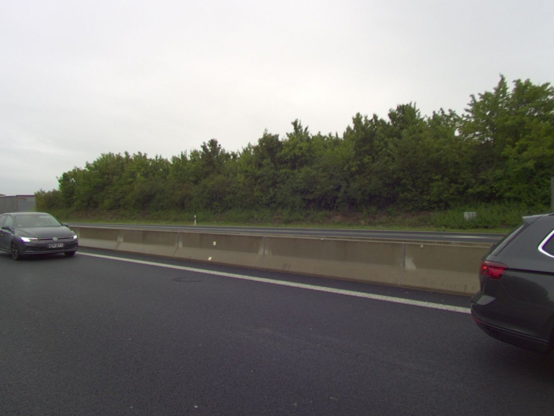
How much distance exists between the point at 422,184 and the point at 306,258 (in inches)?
1064

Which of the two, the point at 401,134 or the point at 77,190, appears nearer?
the point at 401,134

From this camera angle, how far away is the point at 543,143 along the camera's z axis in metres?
29.2

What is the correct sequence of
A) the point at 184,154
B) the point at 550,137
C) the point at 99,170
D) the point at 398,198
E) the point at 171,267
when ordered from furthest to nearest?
1. the point at 99,170
2. the point at 184,154
3. the point at 398,198
4. the point at 550,137
5. the point at 171,267

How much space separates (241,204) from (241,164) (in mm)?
5755

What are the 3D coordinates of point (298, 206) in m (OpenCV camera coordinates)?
(2.06, -0.21, 39.71)

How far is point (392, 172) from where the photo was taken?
117 ft

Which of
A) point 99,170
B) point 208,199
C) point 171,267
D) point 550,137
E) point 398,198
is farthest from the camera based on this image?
point 99,170

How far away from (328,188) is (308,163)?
8.81 metres

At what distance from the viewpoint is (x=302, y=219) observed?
3829 centimetres

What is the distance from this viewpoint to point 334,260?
8.35 m

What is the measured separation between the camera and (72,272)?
975cm

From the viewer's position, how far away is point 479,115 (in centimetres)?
3364

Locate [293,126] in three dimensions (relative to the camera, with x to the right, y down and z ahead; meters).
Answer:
(1.84, -8.87, 44.36)

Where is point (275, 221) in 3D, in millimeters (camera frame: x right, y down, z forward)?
(-135, 1349, 39867)

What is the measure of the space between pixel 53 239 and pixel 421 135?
1322 inches

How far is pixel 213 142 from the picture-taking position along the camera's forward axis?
52.8 metres

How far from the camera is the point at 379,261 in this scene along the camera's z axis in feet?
25.6

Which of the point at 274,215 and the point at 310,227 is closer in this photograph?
the point at 310,227

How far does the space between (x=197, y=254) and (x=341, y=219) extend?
87.1 feet

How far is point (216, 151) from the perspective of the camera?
52863 mm

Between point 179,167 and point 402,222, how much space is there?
34.0 meters

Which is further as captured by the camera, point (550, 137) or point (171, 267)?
point (550, 137)
